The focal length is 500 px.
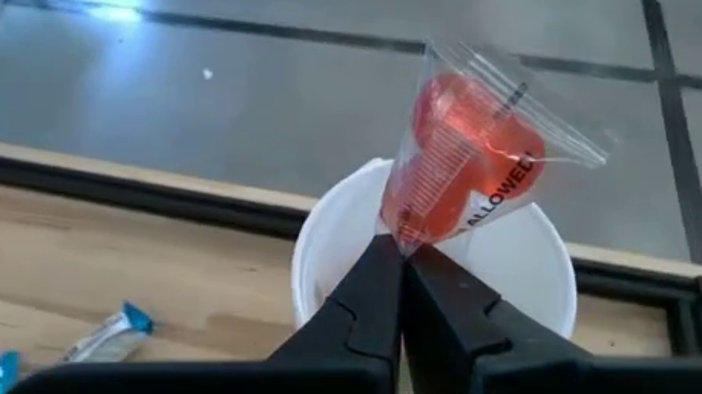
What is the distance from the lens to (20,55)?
75.65 inches

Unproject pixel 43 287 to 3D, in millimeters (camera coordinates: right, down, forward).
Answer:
(-239, 70, 392)

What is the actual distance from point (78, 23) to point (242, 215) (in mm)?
2052

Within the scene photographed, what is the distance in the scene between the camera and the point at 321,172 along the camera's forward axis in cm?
153.9

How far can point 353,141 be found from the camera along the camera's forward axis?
1.605 meters

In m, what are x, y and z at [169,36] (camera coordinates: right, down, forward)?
(-0.723, -0.642, 1.957)

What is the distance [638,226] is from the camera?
4.556 feet

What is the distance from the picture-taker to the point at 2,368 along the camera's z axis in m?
0.351

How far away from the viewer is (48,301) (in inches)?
15.17

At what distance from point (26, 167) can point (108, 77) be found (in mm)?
1570

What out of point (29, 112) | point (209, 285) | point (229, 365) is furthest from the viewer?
point (29, 112)

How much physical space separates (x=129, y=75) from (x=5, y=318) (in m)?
1.649

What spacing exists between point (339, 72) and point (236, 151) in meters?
0.487

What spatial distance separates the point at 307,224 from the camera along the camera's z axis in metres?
0.280

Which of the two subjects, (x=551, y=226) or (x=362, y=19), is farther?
(x=362, y=19)

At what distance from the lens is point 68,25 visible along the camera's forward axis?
2029 millimetres

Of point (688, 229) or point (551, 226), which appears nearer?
point (551, 226)

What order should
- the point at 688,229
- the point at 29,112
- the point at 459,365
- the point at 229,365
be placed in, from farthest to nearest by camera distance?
the point at 29,112 > the point at 688,229 > the point at 459,365 > the point at 229,365

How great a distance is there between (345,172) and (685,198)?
100.8 cm

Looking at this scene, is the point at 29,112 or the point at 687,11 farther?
the point at 687,11

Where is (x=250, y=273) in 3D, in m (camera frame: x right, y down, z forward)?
(-0.078, 0.059, 0.393)

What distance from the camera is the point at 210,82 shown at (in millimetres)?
1793
